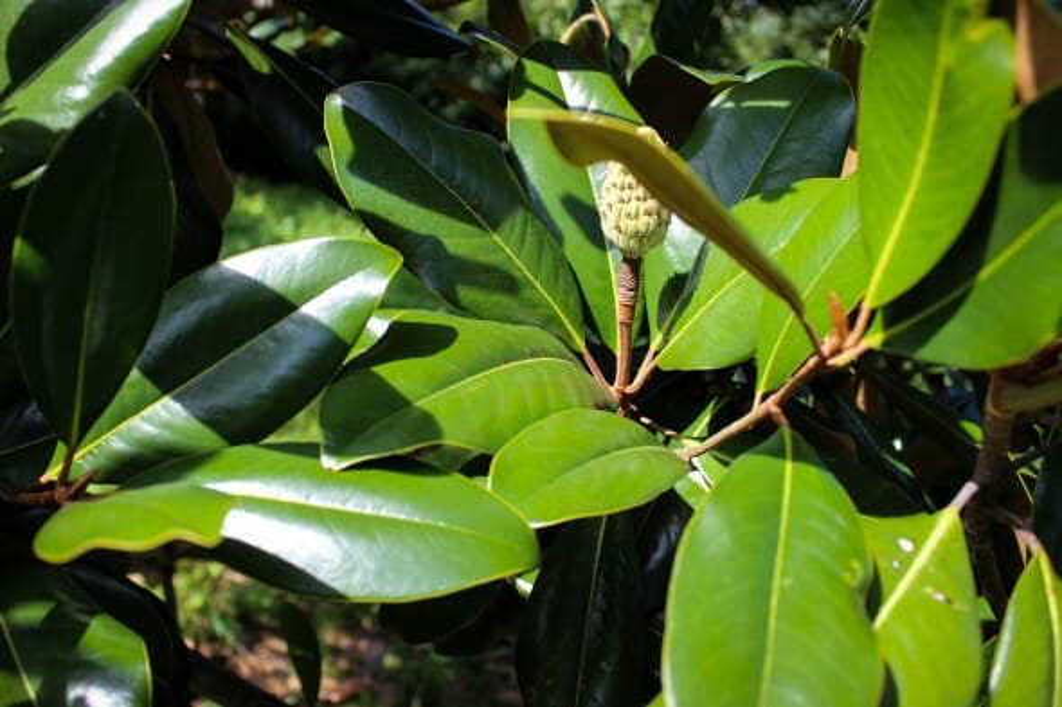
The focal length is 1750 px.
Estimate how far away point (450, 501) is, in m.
0.676
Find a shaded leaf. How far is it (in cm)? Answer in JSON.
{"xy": [90, 265], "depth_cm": 65.8}
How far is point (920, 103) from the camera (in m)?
0.630
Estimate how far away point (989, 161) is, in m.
0.619
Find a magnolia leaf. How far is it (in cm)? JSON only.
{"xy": [661, 182], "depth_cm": 62.5}
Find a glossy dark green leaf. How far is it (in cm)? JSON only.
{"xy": [351, 524], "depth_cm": 67.1}
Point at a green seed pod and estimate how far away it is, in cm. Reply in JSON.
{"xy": [630, 213], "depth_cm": 77.7}
